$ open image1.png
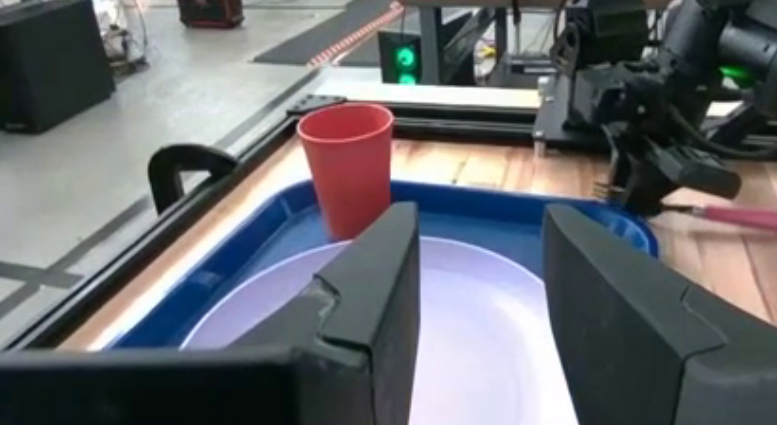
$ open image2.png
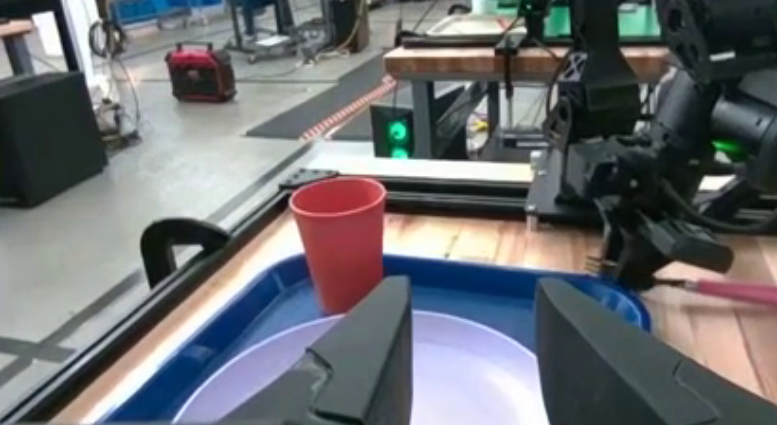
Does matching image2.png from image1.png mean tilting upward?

yes

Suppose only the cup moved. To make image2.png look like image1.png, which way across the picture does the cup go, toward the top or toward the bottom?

toward the top

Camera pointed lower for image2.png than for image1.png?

no

